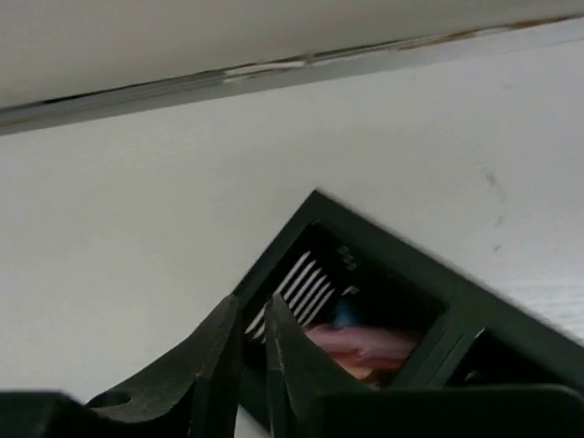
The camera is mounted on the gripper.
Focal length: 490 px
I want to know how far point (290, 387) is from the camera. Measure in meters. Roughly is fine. 0.08 meters.
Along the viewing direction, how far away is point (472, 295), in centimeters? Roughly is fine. 20 centimeters.
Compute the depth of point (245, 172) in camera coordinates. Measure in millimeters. 421 millimeters.
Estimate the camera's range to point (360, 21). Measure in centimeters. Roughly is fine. 43 centimeters.
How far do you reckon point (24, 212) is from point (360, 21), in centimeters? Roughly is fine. 36 centimeters.
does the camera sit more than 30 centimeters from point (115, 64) Yes.
